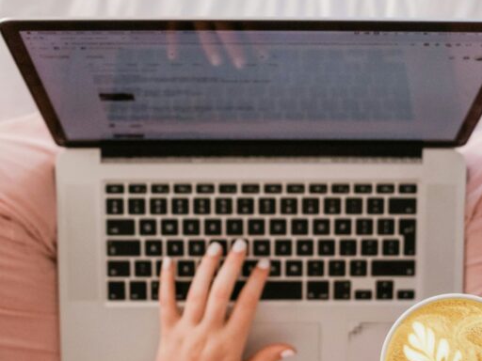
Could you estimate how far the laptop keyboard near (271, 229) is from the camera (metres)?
0.965
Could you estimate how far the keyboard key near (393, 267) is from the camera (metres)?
0.969
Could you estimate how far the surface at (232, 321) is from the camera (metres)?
0.953
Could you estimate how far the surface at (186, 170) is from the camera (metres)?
0.960
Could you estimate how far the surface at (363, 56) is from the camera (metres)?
0.874
